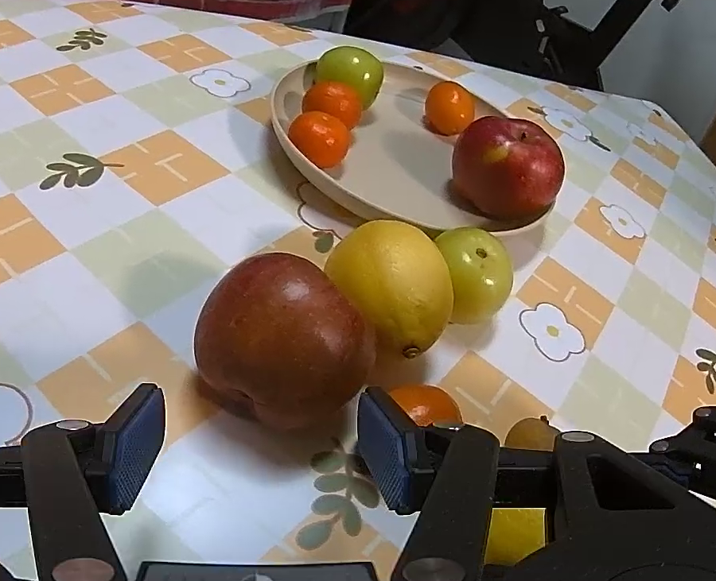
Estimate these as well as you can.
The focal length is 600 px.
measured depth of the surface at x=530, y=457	0.10 m
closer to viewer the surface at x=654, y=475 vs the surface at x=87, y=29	the surface at x=654, y=475
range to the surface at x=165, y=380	0.23 m
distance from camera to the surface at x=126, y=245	0.28 m
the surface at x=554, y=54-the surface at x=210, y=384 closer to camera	the surface at x=210, y=384
